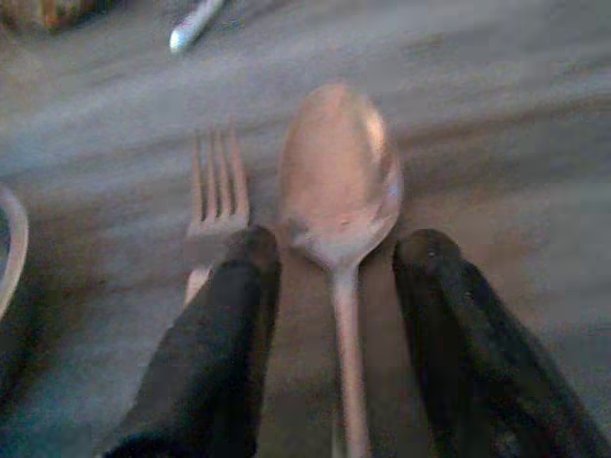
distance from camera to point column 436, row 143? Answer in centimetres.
13.9
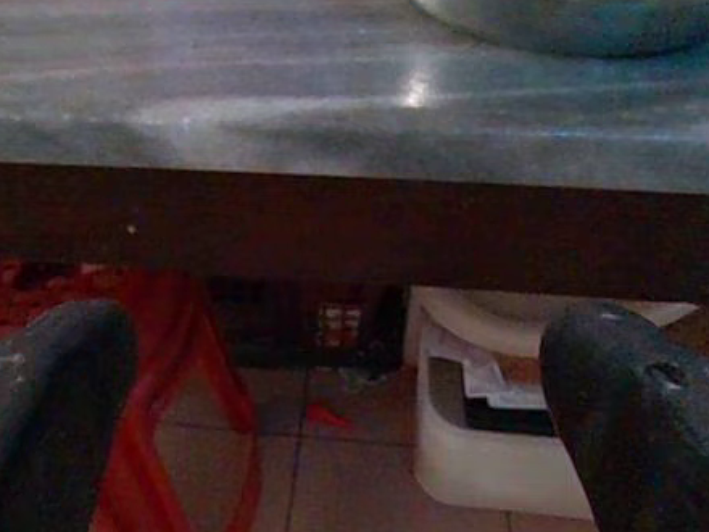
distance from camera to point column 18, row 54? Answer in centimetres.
19.2
